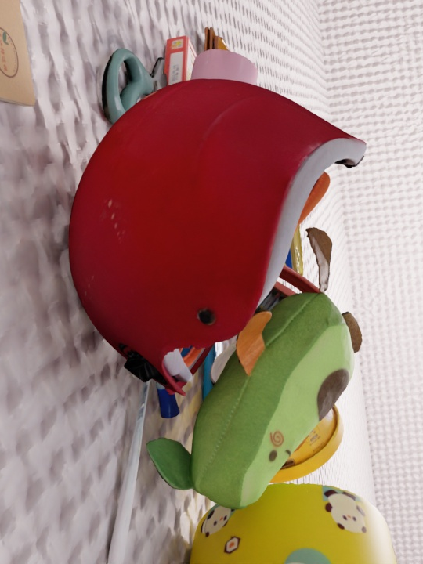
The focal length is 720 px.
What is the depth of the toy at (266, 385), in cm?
60.2
